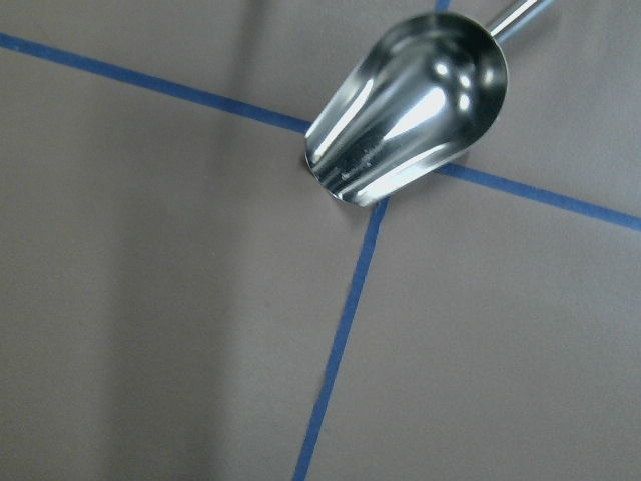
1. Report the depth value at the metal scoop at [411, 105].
32.5 centimeters
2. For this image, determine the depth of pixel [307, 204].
35.3 centimeters
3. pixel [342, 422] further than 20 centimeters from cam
yes
